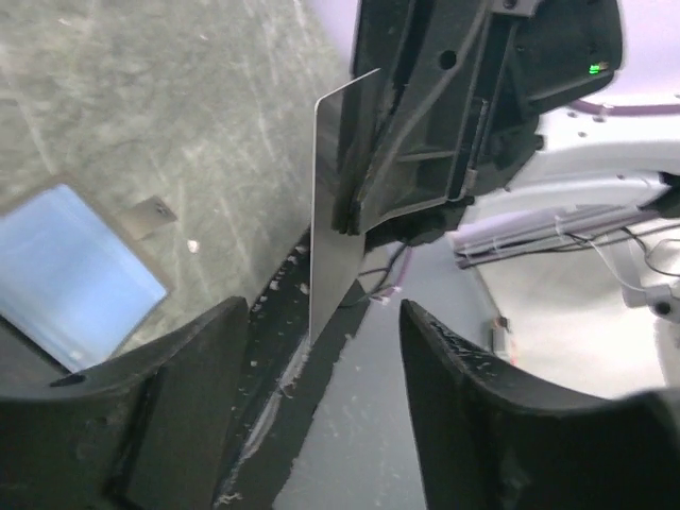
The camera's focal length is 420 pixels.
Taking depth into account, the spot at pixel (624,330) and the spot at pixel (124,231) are 107.8 cm apart.
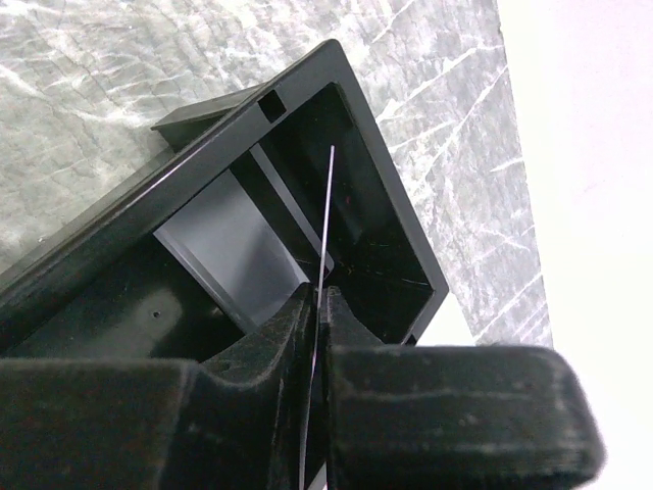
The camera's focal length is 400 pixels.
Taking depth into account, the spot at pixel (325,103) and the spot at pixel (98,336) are 12.6 cm apart.
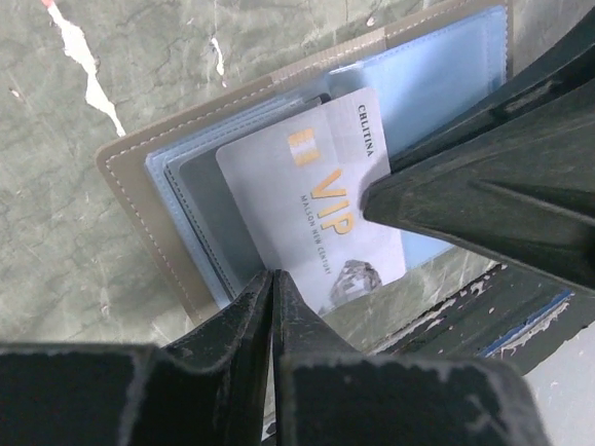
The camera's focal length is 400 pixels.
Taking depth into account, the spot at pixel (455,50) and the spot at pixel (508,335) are 19.1 cm apart.
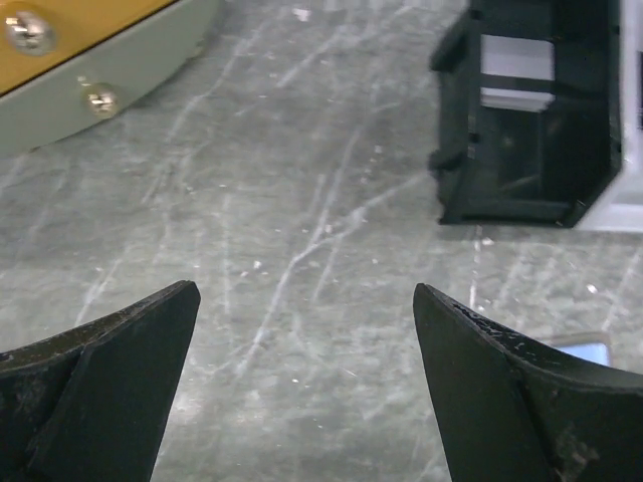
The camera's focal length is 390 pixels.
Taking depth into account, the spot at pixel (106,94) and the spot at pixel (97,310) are 16.7 cm apart.
